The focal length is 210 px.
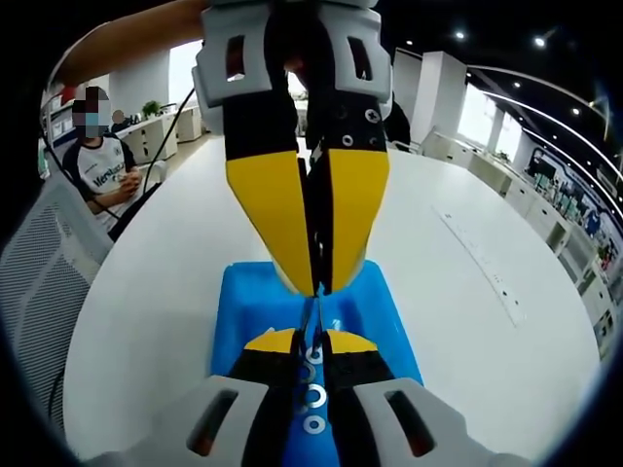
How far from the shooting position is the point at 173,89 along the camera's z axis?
283.1cm

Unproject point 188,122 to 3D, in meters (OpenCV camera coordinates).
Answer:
(-2.402, -2.221, 2.955)

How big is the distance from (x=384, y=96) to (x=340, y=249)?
6.0cm

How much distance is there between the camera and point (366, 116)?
0.060 metres

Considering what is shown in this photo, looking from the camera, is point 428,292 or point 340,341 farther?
point 428,292

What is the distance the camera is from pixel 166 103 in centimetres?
296.8

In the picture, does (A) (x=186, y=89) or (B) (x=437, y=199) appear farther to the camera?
(A) (x=186, y=89)

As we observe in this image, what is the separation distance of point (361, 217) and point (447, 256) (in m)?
0.272

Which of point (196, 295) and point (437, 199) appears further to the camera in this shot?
point (437, 199)

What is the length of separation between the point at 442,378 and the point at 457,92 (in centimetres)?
483.8

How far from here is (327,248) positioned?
2.75 inches

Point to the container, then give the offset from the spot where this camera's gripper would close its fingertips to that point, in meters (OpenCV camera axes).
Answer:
[234,311], offset (-0.062, -0.008, 0.010)

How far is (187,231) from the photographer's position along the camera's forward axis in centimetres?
24.6

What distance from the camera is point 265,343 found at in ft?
0.279

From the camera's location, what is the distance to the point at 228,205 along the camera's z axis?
0.302 metres

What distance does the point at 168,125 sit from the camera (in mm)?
2306

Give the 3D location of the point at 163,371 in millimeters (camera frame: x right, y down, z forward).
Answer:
(-126, 112, 110)

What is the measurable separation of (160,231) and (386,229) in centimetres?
33.8

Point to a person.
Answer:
(97, 165)
